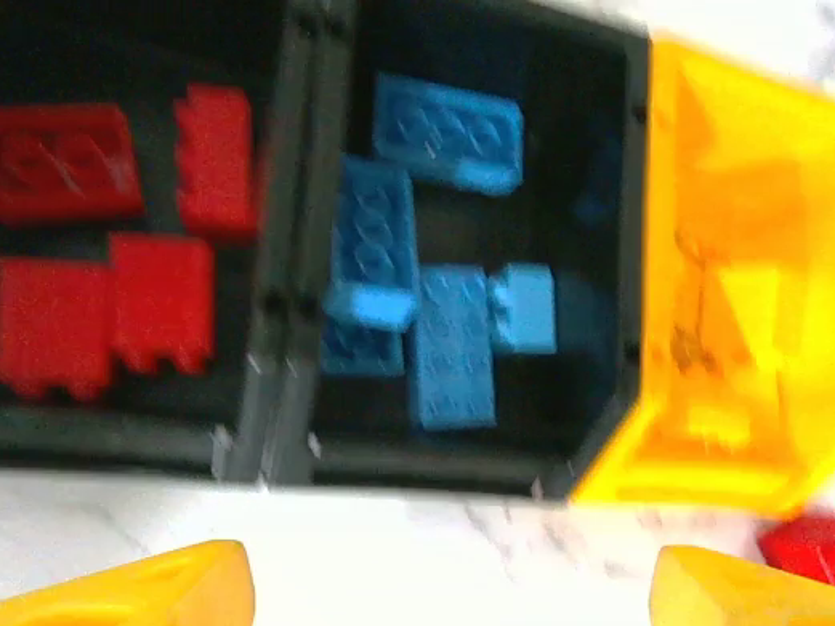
- Is the hand placed to the right of the small red studded plastic brick @ (52,304)? Answer yes or no.
= Yes
- Which way along the image's horizontal axis does the yellow container @ (766,377) need to go to meet the small red studded plastic brick @ (52,304)? Reply with left or right.
= left
- Robot gripper question: is the blue lego @ (454,136) more than 470 mm from the fingertips in a straight line? Answer yes or no.
= No
- The gripper should line up with the red lego @ (52,164); which way should it move sideways?
= left
- Picture-wise, does getting the blue lego @ (454,136) to the yellow container @ (766,377) require moving it down or up?
= down
